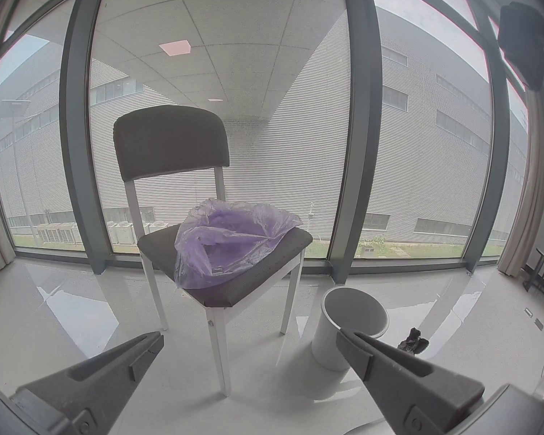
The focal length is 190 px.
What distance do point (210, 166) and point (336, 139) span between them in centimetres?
66.2

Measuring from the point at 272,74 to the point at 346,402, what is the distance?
1.328 metres

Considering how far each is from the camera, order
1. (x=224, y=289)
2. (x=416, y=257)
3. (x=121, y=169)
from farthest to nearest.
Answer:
(x=416, y=257), (x=121, y=169), (x=224, y=289)

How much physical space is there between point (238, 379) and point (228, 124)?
105.6 cm

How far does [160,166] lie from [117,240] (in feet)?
2.879

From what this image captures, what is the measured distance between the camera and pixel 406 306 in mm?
847

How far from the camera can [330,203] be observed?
3.414ft

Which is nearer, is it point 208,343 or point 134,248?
point 208,343

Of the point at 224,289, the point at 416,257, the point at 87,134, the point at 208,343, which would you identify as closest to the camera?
the point at 224,289

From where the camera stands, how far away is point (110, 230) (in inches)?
36.38

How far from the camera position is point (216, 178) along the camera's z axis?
70.0cm

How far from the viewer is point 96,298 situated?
0.641 metres

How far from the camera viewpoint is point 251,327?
0.679 m

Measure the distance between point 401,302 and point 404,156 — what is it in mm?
823

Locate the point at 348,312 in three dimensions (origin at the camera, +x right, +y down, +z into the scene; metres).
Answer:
(0.301, 0.351, 0.640)

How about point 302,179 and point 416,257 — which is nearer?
point 302,179

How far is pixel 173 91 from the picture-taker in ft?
2.492

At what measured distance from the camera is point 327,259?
113.2cm

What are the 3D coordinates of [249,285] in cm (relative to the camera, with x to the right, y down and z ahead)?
(-3.8, 11.8, 31.0)

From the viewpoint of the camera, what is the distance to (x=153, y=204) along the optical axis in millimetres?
915

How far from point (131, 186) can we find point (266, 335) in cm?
70.6

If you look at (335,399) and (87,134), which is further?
(87,134)

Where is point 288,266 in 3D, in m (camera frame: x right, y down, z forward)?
(0.045, 0.126, 0.479)
